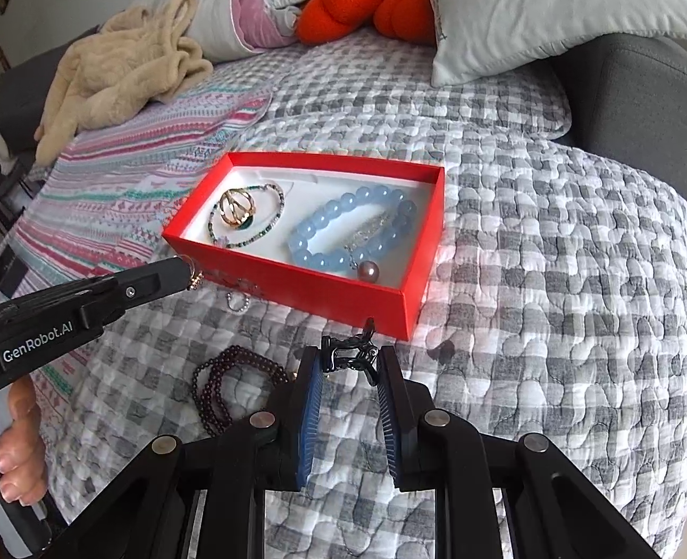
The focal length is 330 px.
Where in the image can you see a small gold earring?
(195, 280)

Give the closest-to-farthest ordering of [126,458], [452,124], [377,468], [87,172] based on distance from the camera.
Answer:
[377,468] < [126,458] < [452,124] < [87,172]

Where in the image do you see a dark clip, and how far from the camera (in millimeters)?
[349, 358], 119 millimeters

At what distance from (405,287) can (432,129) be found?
0.234 m

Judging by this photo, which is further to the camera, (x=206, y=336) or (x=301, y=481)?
(x=206, y=336)

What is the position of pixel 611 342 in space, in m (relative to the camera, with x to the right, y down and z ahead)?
(0.169, 0.041, 0.153)

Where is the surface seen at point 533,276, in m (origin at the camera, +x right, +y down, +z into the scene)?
(0.127, -0.002, 0.193)

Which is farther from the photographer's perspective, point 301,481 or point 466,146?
point 466,146

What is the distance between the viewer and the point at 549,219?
0.695 feet

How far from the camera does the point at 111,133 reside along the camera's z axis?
0.683m

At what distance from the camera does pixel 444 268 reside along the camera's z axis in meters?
0.214

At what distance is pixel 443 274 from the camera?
21.2 cm

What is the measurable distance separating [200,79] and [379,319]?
0.856m

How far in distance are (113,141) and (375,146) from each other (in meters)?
0.783

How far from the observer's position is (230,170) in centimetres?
25.7

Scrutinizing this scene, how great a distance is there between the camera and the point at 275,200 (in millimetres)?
236

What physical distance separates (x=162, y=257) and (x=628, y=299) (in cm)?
40.2

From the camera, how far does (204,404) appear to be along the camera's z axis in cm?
19.0

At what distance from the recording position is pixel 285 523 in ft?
0.469
